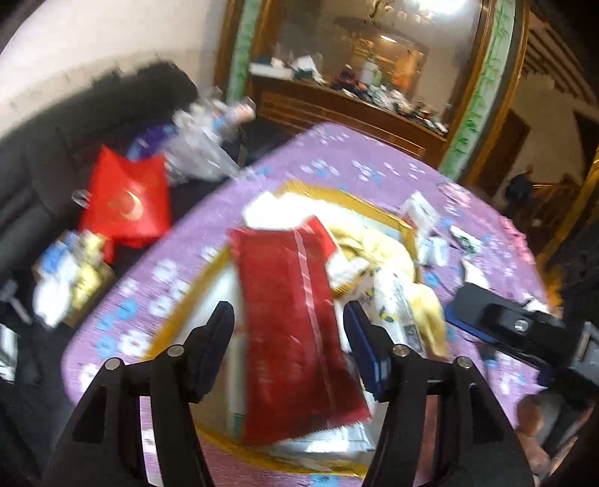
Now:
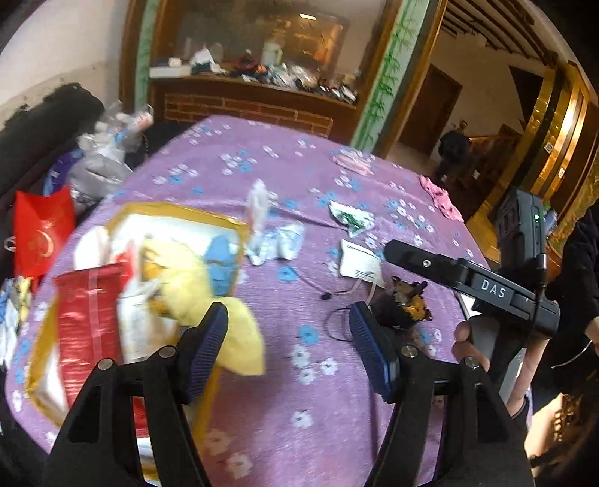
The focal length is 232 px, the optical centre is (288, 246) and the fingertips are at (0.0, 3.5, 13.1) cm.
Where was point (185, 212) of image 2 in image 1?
[357, 203]
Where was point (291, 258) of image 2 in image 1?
[439, 266]
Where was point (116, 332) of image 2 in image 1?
[331, 304]
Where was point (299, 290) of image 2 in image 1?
[442, 295]
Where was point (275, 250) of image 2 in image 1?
[425, 257]
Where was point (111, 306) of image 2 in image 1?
[321, 275]
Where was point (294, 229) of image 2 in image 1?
[439, 241]
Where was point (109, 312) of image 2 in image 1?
[321, 281]
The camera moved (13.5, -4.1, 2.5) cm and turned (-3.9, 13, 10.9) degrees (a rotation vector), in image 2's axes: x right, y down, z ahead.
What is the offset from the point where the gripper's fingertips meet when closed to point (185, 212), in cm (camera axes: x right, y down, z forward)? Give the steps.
Match in image 1: (357, 203)
Lens distortion: too large to triangulate
Depth ≈ 26.4 cm
Right of the camera ≈ -12.7 cm
Down from the camera ≈ -4.2 cm
Offset = (right, down, depth) − fingertips = (-12.7, -4.2, 26.4) − (0.0, 3.5, 13.1) = (-12.7, -7.7, 13.3) cm
Between the fingers? no
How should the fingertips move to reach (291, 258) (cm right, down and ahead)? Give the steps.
Match in image 1: (439, 266)
Lens distortion: too large to triangulate
Depth ≈ 27.4 cm
Right of the camera = (x − centre x) × depth ÷ focal length = (291 − 288) × 27.4 ÷ 232 = 0.4 cm
Down from the camera = (y − centre y) × depth ÷ focal length = (258 − 246) × 27.4 ÷ 232 = 1.4 cm
Offset = (right, down, depth) − fingertips = (0.4, 1.4, 27.4) − (0.0, 3.5, 13.1) = (0.4, -2.1, 14.3) cm
Between the fingers? no
